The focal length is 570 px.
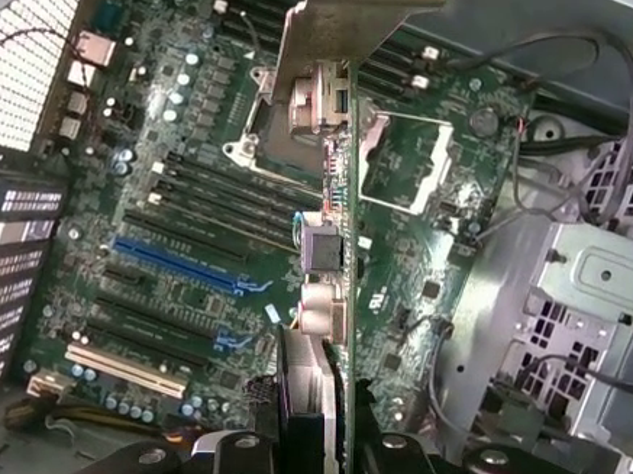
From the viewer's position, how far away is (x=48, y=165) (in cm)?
36.7

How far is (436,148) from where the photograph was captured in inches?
14.23

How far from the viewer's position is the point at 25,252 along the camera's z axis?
1.145 ft

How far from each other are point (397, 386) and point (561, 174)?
0.197m

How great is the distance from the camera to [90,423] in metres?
0.382

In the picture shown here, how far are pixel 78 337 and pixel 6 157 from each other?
133mm

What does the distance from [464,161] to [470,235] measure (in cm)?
5.3

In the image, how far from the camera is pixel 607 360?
1.137 ft

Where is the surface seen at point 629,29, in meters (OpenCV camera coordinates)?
(0.157, -0.104, 0.294)

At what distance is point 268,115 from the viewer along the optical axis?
39.6cm

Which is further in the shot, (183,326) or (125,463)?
(183,326)

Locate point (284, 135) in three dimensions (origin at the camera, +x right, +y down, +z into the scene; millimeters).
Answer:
(-23, -71, 397)

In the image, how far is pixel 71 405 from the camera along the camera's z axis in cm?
37.7

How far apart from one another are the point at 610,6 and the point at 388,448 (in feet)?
0.830

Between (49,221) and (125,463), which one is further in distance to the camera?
(49,221)

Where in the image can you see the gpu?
(354,299)

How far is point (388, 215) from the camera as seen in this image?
1.340 ft

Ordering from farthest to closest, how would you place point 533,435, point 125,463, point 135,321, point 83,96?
point 135,321
point 83,96
point 533,435
point 125,463

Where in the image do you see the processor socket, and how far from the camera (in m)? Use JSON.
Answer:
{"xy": [409, 163], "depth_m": 0.408}
